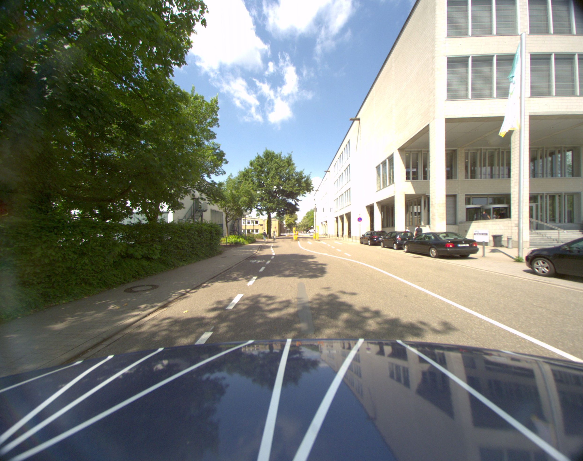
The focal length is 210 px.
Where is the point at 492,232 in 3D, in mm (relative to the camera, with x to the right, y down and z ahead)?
(15432, 158, 16518)

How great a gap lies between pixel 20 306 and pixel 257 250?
46.1 feet

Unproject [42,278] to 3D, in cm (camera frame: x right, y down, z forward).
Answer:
(-505, 97, 427)

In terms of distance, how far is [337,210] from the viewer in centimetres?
4990

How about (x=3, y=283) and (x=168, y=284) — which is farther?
(x=168, y=284)

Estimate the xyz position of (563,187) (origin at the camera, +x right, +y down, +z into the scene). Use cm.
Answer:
(2471, -394, 1965)

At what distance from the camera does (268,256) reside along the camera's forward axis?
1403 cm

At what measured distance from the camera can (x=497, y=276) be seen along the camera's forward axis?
25.5 ft

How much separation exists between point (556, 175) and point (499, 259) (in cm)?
1799

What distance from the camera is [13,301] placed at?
3.83 meters

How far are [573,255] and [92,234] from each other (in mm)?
13134

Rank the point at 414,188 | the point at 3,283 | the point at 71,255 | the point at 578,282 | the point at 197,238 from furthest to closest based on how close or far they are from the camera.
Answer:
the point at 414,188 > the point at 197,238 > the point at 578,282 > the point at 71,255 > the point at 3,283

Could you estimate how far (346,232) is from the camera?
4169 cm

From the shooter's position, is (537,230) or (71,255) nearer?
(71,255)

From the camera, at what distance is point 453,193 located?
19890 millimetres

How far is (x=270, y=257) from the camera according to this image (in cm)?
1329

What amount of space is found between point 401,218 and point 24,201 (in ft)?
73.8

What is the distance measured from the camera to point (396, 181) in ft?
66.6

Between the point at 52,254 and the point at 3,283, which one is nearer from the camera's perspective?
the point at 3,283

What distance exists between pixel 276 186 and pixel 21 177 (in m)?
36.4

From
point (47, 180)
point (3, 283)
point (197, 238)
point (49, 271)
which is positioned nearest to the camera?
point (3, 283)

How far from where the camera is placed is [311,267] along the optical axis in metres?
9.43

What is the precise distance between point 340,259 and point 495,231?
44.4ft
